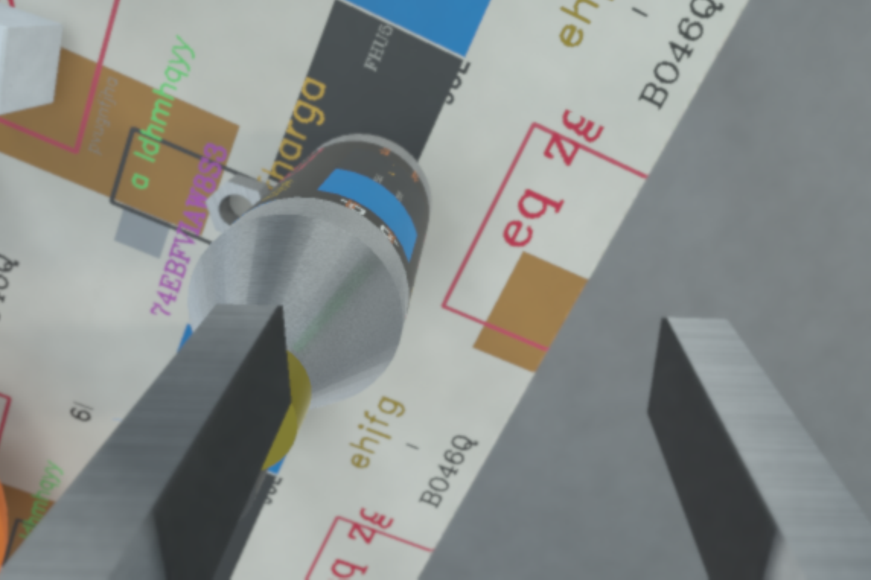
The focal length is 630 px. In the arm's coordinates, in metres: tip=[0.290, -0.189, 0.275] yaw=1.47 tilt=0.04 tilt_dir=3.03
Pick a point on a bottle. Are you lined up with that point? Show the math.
Bottle: pixel (326, 268)
Spot straight below the gripper: (478, 132)
Offset right in the picture ~ -0.042 m
Offset up in the picture ~ -0.014 m
Picture right, in the arm's axes = (cos(yaw), sin(yaw)) = (cos(1.47), sin(1.47)) = (0.101, 0.995)
Picture up, in the arm's axes = (-sin(yaw), cos(yaw)) = (-0.995, 0.101)
Move = offset right * picture right + offset up * picture up = -0.042 * (0.101, 0.995) + (-0.014) * (-0.995, 0.101) = (0.010, -0.043) m
Goal = tip + move = (0.290, -0.189) + (0.010, -0.043) = (0.300, -0.232) m
Length of the move = sqrt(0.010**2 + (-0.043)**2) = 0.044 m
Lined up (within 0.02 m)? 0.044 >= 0.02, so no
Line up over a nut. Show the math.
Nut: pixel (223, 200)
Spot straight below the gripper: (478, 132)
Offset right in the picture ~ -0.120 m
Offset up in the picture ~ -0.034 m
Picture right, in the arm's axes = (cos(yaw), sin(yaw)) = (cos(1.47), sin(1.47)) = (0.101, 0.995)
Picture up, in the arm's axes = (-sin(yaw), cos(yaw)) = (-0.995, 0.101)
Move = offset right * picture right + offset up * picture up = -0.120 * (0.101, 0.995) + (-0.034) * (-0.995, 0.101) = (0.022, -0.123) m
Goal = tip + move = (0.290, -0.189) + (0.022, -0.123) = (0.312, -0.312) m
Length of the move = sqrt(0.022**2 + (-0.123)**2) = 0.125 m
Lined up before moving (within 0.02 m)? 0.125 >= 0.02, so no
